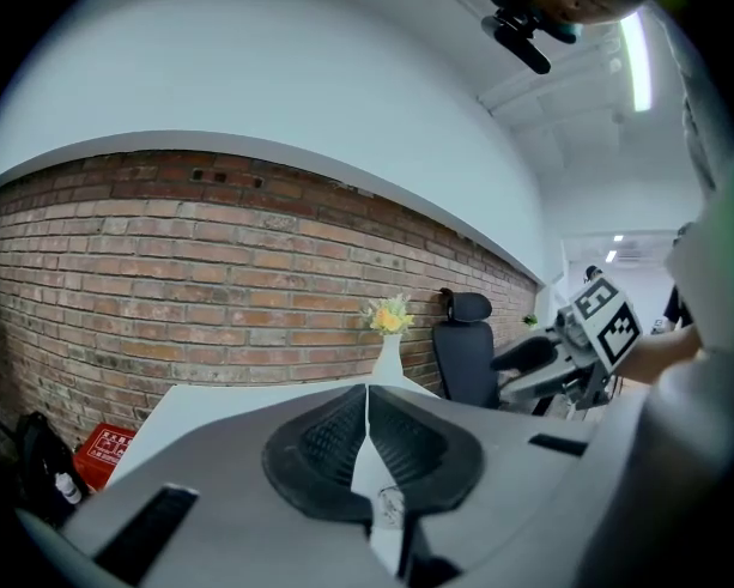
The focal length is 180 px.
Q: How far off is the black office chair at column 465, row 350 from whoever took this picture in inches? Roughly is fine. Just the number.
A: 29
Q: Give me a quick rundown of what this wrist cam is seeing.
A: Indoor room with a brick wall below a white upper wall, and a white table in front of it with flowers in a white vase. A dark office chair stands to the right of the table, next to a device carrying black-and-white square markers. A red box and a black bag are at the lower left, and the camera's own gripper fills the bottom of the frame.
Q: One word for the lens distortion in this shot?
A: Fisheye
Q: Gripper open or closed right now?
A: Closed, or very nearly
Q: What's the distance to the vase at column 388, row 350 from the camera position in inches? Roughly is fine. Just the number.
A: 22
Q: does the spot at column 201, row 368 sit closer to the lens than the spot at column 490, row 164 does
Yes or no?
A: yes
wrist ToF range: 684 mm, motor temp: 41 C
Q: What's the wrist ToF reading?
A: 684 mm
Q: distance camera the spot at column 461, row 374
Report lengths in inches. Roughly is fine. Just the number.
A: 26
